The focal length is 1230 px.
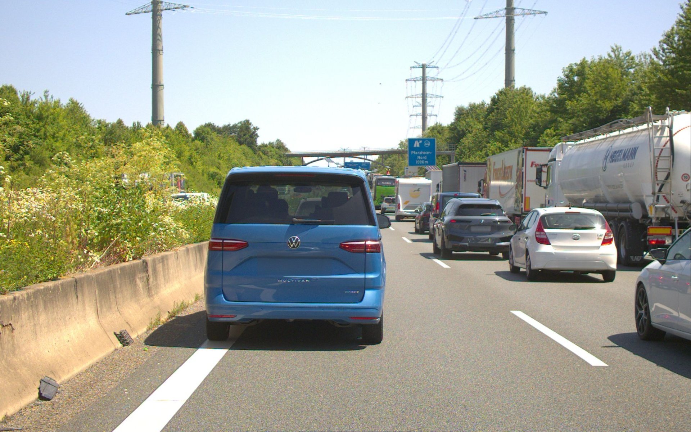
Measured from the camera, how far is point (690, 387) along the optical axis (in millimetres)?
10299

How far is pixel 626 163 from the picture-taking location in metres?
32.5

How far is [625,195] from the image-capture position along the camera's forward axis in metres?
33.5

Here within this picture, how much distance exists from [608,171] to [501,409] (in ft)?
86.3

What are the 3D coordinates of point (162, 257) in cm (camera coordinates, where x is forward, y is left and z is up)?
(1571, 231, -58)

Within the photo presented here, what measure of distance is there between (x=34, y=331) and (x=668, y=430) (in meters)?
4.74

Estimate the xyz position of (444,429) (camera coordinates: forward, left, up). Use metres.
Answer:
(8.21, -0.68, -1.44)

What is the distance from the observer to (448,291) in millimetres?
21407

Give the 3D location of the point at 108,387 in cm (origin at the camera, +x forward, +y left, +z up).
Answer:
(994, 189, -141)

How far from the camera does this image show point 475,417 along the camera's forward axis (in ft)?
29.1

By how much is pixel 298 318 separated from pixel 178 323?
320 centimetres

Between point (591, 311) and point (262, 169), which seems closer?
point (262, 169)

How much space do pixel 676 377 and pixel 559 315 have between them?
240 inches

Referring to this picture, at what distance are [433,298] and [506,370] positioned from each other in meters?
8.32

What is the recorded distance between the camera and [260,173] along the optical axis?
1242cm

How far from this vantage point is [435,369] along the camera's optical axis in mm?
11313

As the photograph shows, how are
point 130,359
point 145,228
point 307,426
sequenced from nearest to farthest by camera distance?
point 307,426
point 130,359
point 145,228

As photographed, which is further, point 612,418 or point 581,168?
point 581,168

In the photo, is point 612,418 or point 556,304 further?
point 556,304

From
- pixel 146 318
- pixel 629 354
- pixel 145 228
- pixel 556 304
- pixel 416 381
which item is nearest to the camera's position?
pixel 416 381

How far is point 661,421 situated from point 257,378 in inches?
140

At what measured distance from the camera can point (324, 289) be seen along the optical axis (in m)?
12.4

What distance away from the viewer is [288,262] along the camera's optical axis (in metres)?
12.4
